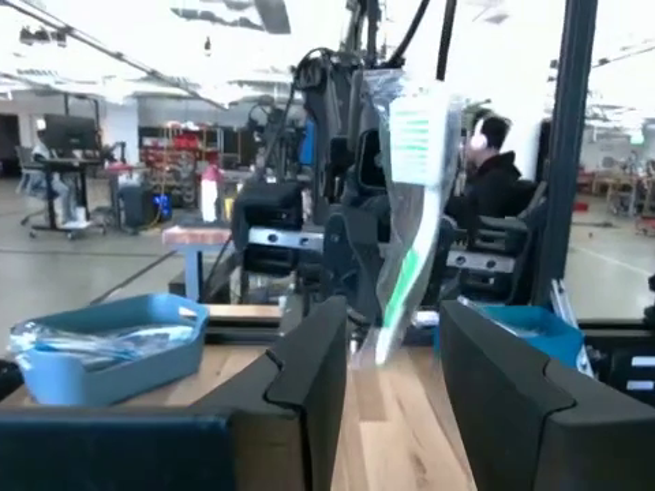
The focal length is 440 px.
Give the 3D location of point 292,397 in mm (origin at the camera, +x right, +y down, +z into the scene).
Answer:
(-5, 21, 61)

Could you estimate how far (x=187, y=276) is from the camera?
180.2 cm

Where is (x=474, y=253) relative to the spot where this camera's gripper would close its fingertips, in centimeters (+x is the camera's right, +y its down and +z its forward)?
(7.8, -1.5, 17.2)

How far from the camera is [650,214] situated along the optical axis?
4757 millimetres

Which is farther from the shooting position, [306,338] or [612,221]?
[612,221]

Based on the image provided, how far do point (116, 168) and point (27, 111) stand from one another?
1127 millimetres

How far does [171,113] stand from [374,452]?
18.283ft

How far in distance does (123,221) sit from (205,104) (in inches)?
69.82

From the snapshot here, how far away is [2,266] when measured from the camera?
178.13 inches

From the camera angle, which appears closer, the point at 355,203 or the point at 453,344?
the point at 453,344

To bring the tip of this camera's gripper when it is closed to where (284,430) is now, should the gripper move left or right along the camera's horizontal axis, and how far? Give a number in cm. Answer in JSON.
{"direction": "left", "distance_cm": 2.2}

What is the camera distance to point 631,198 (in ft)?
15.74

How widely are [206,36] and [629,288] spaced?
4869 mm

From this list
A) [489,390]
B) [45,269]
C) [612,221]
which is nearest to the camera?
[489,390]

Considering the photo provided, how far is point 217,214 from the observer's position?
1.99 meters

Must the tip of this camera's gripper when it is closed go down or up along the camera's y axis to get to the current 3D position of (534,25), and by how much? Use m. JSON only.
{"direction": "up", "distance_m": 2.096}

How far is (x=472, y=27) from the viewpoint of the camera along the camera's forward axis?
413.5cm

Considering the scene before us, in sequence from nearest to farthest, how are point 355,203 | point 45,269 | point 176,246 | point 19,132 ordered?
point 355,203, point 176,246, point 45,269, point 19,132

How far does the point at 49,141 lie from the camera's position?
515.7cm

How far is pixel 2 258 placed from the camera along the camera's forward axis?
4817mm

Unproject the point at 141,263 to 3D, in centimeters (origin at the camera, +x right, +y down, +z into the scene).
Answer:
(-191.5, 19.1, 467.2)

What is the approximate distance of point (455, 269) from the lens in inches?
11.10

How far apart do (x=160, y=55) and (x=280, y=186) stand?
17.692 feet

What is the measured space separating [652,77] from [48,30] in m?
6.40

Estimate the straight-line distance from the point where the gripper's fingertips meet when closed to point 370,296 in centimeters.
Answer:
13.1

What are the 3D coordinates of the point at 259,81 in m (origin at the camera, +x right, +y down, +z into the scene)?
(-0.754, -1.854, 5.041)
